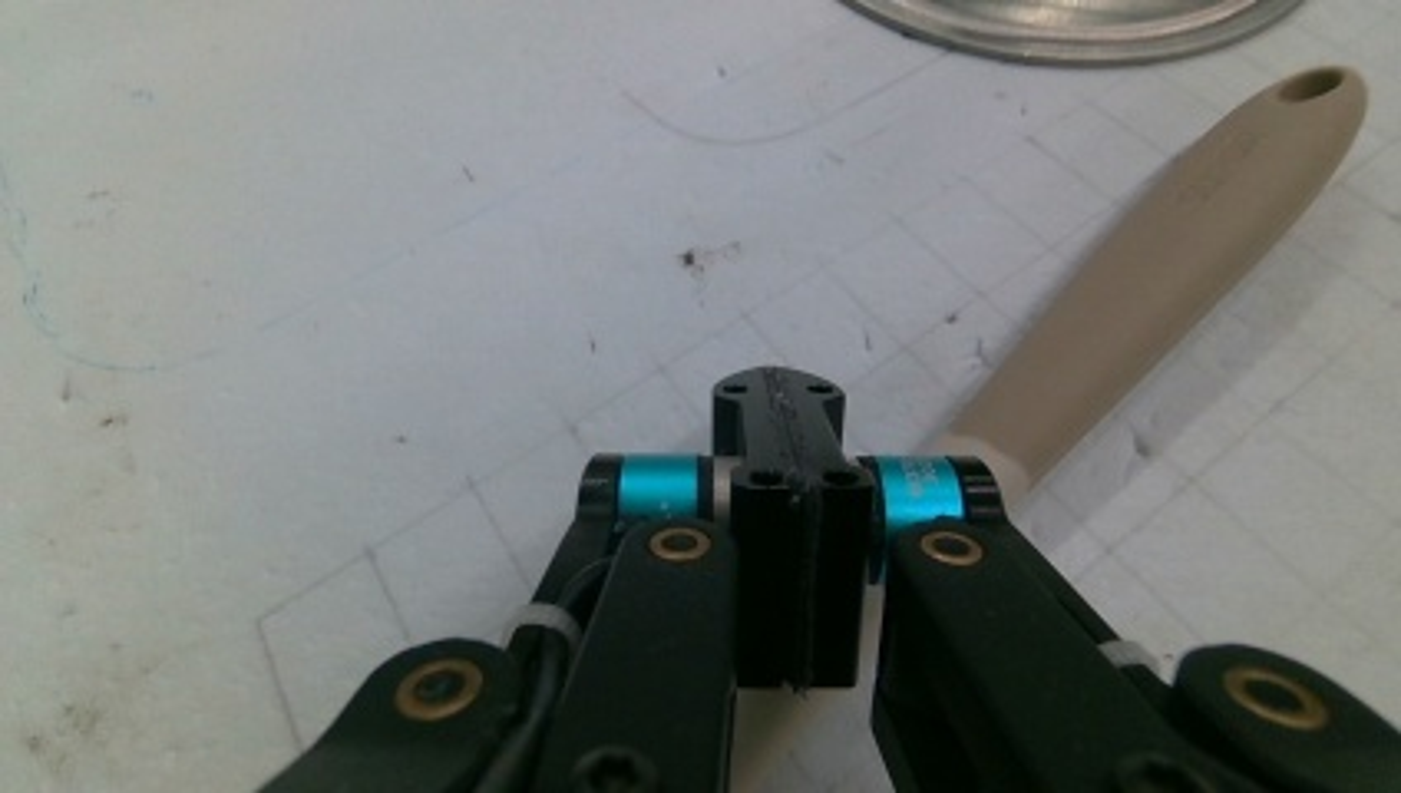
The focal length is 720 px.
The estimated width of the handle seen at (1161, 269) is 2.3 cm.
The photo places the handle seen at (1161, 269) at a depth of 12.7 cm.
